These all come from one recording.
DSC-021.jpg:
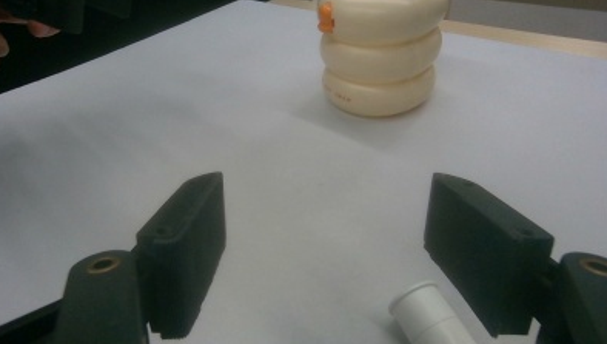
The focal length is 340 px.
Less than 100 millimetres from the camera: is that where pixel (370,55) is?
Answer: nope
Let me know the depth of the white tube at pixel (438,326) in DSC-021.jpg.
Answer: 143 millimetres
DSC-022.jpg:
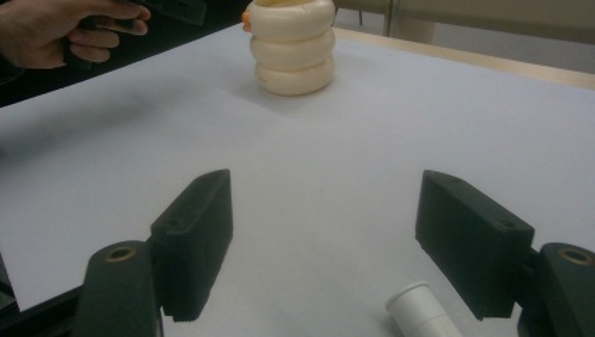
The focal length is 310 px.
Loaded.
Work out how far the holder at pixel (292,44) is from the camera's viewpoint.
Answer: 335 millimetres
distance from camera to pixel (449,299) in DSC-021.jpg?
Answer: 178 millimetres
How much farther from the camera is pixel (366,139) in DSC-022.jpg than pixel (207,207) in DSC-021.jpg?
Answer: 218 millimetres
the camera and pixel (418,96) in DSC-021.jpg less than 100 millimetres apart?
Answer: nope
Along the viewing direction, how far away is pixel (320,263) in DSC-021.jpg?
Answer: 202 millimetres
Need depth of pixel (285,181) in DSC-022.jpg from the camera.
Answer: 265 millimetres
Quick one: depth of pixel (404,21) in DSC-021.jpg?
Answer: 243 millimetres
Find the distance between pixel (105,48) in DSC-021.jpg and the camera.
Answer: 553 millimetres
